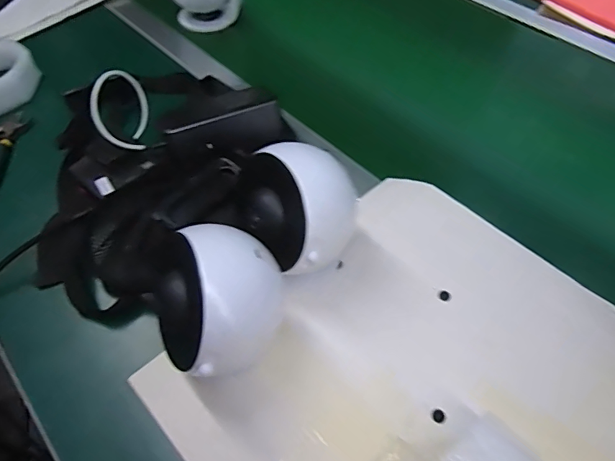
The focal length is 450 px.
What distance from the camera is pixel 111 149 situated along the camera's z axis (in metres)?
0.457

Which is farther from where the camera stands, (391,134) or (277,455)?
(391,134)

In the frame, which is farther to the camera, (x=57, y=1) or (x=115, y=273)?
(x=57, y=1)

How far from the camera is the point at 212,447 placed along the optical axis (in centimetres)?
33.4

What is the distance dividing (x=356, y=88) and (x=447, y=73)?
0.765ft

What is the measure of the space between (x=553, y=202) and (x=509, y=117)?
0.239 metres

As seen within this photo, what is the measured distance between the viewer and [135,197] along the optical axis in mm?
448

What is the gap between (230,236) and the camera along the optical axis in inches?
12.68

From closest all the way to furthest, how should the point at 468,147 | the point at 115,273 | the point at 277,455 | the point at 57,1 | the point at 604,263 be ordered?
the point at 277,455
the point at 115,273
the point at 57,1
the point at 604,263
the point at 468,147

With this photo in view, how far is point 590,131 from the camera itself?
3.557 ft

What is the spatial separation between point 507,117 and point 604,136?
0.217 meters

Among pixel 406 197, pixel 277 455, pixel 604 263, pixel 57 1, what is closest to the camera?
pixel 277 455

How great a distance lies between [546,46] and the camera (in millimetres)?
1092

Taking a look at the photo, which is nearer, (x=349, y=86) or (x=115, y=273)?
(x=115, y=273)

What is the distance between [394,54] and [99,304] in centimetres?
98.8

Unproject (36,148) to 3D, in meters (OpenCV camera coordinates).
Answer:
(-0.318, -0.095, 0.525)

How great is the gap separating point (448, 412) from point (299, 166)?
222mm

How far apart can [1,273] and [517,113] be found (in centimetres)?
115.0

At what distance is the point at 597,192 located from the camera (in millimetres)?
1078

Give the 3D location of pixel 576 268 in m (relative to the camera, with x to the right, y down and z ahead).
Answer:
(0.641, 0.091, 1.090)

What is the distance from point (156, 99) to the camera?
0.562 m

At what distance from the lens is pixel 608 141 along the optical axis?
106.3 cm

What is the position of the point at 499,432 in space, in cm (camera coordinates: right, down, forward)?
(13.2, 14.0, 30.9)
